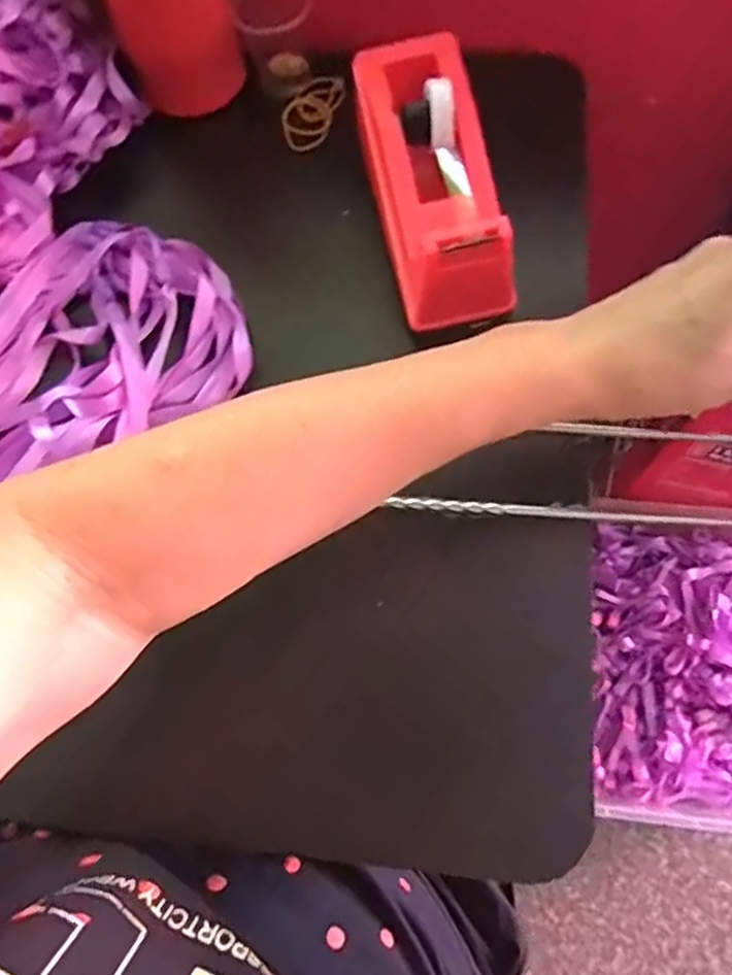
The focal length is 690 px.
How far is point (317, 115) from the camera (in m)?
0.459
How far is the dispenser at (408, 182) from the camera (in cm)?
37.6
